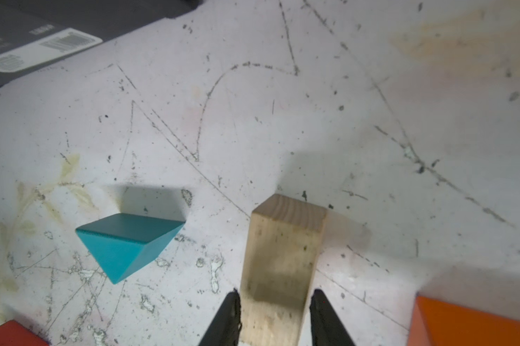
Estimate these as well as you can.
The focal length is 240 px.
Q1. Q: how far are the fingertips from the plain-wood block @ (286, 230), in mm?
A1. 29 millimeters

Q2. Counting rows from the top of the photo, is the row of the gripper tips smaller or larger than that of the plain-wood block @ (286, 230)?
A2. larger

